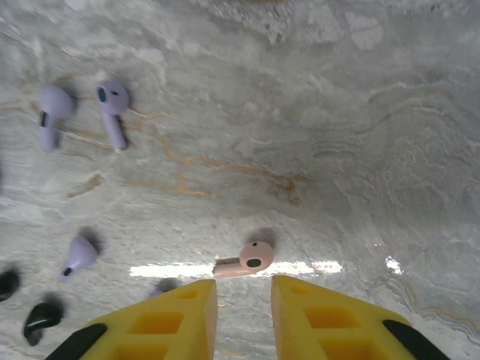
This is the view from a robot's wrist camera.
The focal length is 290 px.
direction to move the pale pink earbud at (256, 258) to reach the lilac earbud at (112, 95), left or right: left
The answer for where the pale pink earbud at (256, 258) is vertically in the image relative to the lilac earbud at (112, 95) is down.
